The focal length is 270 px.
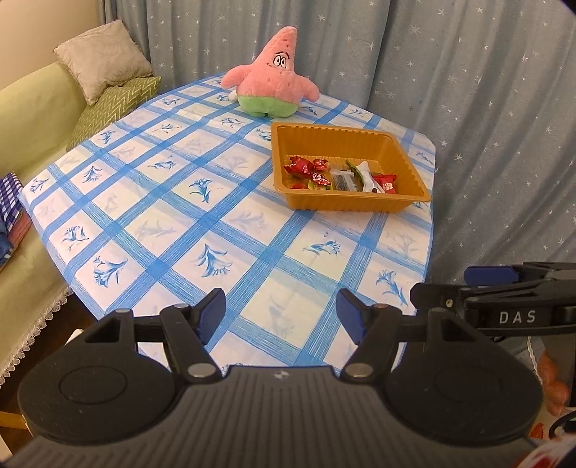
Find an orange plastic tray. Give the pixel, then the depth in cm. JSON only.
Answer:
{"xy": [341, 201], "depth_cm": 42.7}

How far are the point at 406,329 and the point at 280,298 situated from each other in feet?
0.878

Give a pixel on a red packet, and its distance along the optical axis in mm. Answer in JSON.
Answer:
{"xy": [387, 183], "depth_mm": 477}

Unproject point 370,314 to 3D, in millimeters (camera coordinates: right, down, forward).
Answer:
(35, 34, 98)

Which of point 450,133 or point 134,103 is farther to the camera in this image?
point 134,103

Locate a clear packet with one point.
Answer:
(342, 179)

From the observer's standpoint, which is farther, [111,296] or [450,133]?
[450,133]

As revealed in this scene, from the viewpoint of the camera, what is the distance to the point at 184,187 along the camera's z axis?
0.461 meters

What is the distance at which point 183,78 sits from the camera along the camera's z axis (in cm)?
115.3

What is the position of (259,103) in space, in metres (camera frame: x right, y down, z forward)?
(-0.053, -0.302, 0.604)

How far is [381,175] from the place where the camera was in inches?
19.29

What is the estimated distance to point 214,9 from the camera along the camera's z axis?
31.46 inches

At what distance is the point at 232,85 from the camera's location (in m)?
0.590

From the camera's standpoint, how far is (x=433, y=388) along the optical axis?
47mm

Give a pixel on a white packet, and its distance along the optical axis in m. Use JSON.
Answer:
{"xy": [368, 176], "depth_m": 0.493}

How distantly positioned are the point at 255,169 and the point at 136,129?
351 mm

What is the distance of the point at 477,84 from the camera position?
0.554m

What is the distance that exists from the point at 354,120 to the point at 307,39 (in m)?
0.402

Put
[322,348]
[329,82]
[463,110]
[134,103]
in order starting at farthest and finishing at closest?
[134,103] → [329,82] → [463,110] → [322,348]

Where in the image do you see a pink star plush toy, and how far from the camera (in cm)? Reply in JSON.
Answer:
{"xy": [272, 79], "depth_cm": 56.3}

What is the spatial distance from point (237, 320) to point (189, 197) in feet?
0.776

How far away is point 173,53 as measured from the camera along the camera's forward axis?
1074 mm

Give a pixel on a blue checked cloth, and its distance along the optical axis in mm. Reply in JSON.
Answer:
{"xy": [172, 201], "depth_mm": 434}
